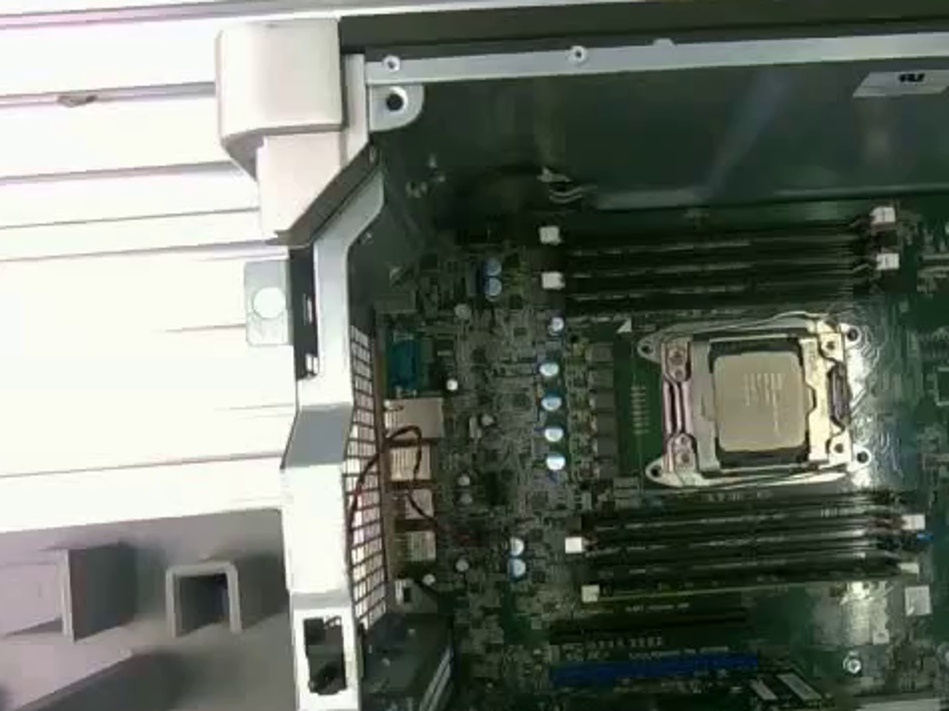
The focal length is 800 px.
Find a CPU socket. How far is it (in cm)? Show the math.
Location: (754, 390)
Opposite edges: (663, 405), (851, 394)
Span in pixels = sqrt((851 - 663)^2 + (405 - 394)^2) = 188 px
Real span: about 8.5 cm
Depth = focal length * real span / span in pixels = 800 * 8.5 / 188 = 36.2 cm
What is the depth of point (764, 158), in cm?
31.4
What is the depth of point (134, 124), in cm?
37.7
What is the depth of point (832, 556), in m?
0.356
